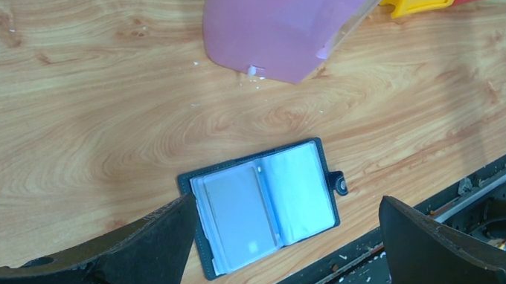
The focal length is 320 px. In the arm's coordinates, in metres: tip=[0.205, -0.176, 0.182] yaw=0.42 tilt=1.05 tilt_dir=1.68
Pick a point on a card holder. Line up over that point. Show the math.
Card holder: pixel (264, 192)
Spot straight below the gripper: (200, 195)
Gap right in the image ≈ 0.062 m
Gap up in the image ≈ 0.004 m
Image right, in the arm's axes = (cos(yaw), sin(yaw)) = (cos(0.42), sin(0.42)) = (0.913, 0.408)
Image up, in the arm's axes = (-sin(yaw), cos(yaw)) = (-0.408, 0.913)
Move = gap right × image right + gap up × image up = 0.062 × (0.913, 0.408) + 0.004 × (-0.408, 0.913) = (0.055, 0.029) m
Goal = tip + move = (0.205, -0.176) + (0.055, 0.029) = (0.260, -0.147) m
Length of the move = √(0.055² + 0.029²) = 0.062 m
Lined up already (within 0.02 m)? 0.062 ≥ 0.02, so no
